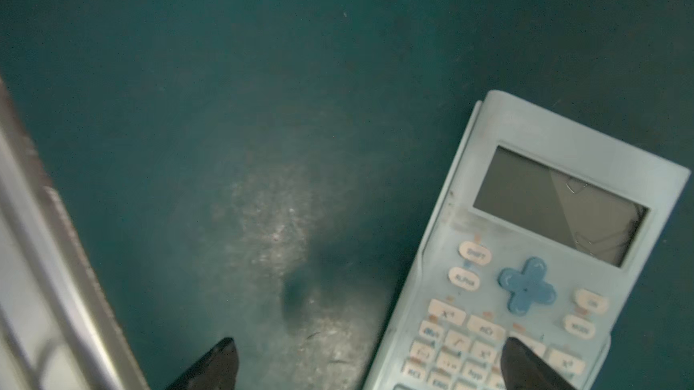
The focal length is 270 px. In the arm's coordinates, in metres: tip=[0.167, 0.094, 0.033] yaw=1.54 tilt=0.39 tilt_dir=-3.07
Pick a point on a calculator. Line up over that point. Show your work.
Calculator: pixel (529, 283)
Spot straight below the gripper: (368, 325)
Error right in the image ≈ 0.060 m
Error up in the image ≈ 0.023 m
Image right, in the arm's axes = (cos(yaw), sin(yaw)) = (cos(1.54), sin(1.54)) = (0.031, 1.000)
Image up, in the arm's axes = (-sin(yaw), cos(yaw)) = (-1.000, 0.031)
Move = error right · image right + error up · image up = 0.060 · (0.031, 1.000) + 0.023 · (-1.000, 0.031) = (-0.021, 0.061) m
New position = tip + move = (0.167, 0.094) + (-0.021, 0.061) = (0.146, 0.155) m
Distance to move = √((-0.021)² + 0.061²) = 0.065 m
Lined up to begin with (within 0.02 m)? 0.065 ≥ 0.02, so no
